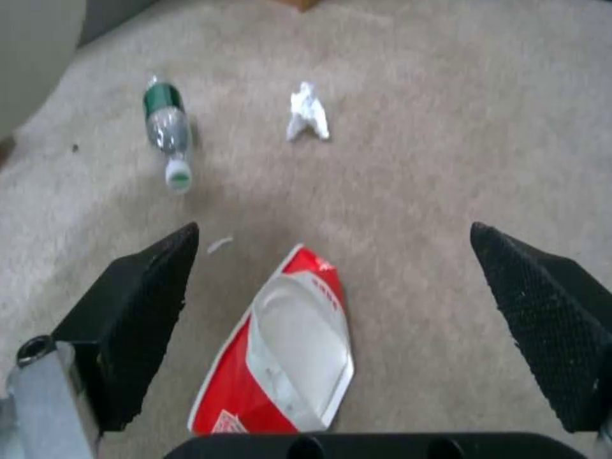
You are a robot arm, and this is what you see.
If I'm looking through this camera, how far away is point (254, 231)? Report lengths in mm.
about 369 millimeters

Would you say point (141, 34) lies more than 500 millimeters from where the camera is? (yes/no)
yes

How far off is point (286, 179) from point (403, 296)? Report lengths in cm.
about 19.0 centimeters

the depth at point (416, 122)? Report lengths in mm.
about 445 millimeters

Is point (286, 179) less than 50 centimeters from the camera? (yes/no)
yes

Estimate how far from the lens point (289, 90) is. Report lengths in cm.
about 52.9 centimeters

